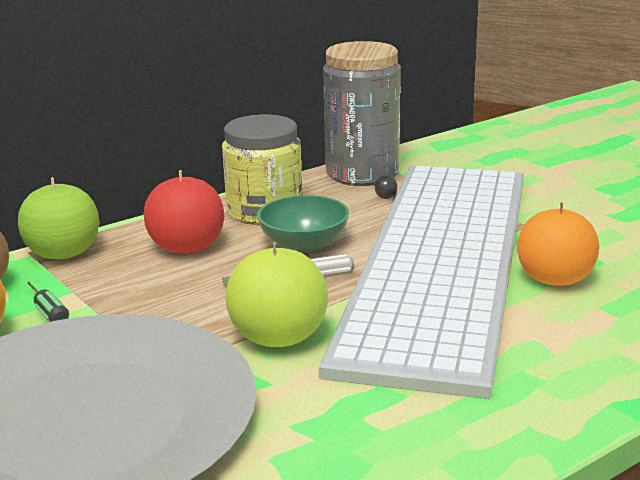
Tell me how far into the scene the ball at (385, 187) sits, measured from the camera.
102.4 cm
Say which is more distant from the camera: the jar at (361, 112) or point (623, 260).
the jar at (361, 112)
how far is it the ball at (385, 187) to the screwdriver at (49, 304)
38.8 cm
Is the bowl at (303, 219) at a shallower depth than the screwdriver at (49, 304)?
no
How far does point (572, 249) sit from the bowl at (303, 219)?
28.0 cm
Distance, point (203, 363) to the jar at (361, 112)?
40.9 cm
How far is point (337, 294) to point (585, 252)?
21.8 cm
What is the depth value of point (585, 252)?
81.6 cm
